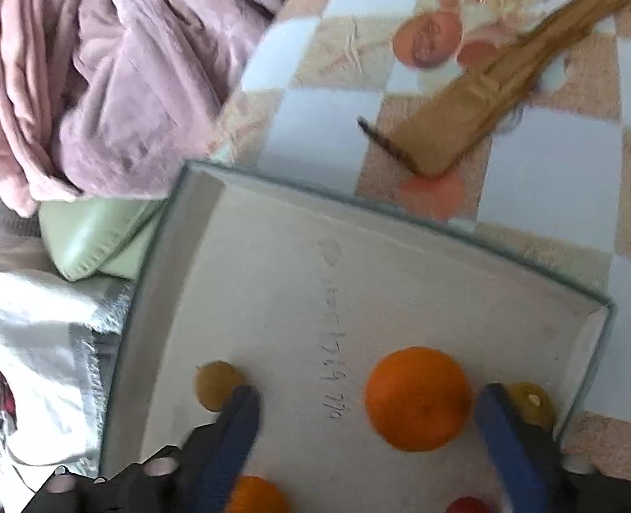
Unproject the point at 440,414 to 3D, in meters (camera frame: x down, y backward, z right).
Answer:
(0.053, -0.112, 0.041)

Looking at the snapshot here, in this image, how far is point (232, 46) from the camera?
43.5 centimetres

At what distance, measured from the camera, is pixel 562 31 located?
0.14m

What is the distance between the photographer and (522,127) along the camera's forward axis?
15.0 cm

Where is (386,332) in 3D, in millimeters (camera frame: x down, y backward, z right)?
(32, -153, 30)

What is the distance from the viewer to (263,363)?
0.584 feet

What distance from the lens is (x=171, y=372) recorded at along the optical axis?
21.0 centimetres

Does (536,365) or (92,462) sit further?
(92,462)

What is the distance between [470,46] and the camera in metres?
0.17

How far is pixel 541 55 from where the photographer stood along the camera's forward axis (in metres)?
0.15

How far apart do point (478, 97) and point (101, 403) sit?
840 millimetres

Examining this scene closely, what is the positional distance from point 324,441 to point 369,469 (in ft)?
0.08

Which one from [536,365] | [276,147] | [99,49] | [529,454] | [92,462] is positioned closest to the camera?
[529,454]

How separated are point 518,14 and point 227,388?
0.846ft

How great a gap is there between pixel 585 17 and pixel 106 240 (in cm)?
66.4

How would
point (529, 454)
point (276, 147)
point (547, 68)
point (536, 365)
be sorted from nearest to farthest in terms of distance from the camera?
point (529, 454) → point (536, 365) → point (547, 68) → point (276, 147)

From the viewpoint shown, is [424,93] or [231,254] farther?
[231,254]

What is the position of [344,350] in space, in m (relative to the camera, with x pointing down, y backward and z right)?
(0.041, -0.160, 0.012)

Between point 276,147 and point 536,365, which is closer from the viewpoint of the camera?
point 536,365

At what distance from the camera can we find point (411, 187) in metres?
0.17

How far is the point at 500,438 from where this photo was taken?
8.1 cm

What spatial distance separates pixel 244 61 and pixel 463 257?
43.5 cm

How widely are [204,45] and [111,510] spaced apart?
0.51 metres
